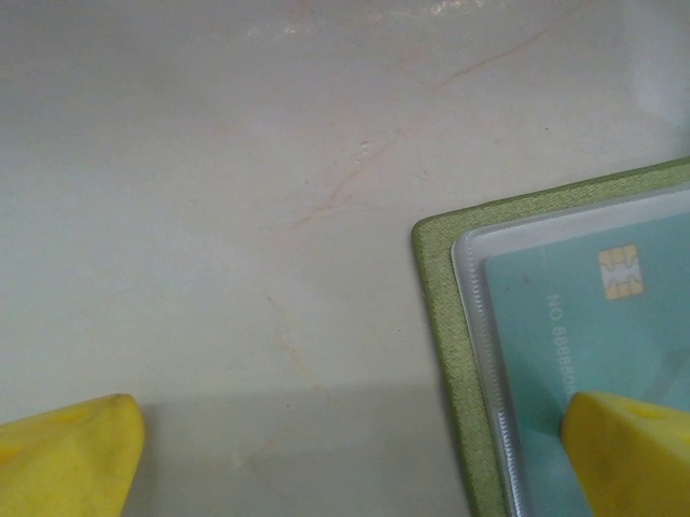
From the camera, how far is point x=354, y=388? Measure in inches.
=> 4.0 inches
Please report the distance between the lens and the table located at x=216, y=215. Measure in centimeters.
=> 10.0 centimeters
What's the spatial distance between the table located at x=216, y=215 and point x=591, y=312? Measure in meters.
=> 0.090 meters
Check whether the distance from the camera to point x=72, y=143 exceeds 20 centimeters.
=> no
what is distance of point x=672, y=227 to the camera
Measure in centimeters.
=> 9.4 centimeters
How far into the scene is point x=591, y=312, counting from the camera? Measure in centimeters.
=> 9.6 centimeters
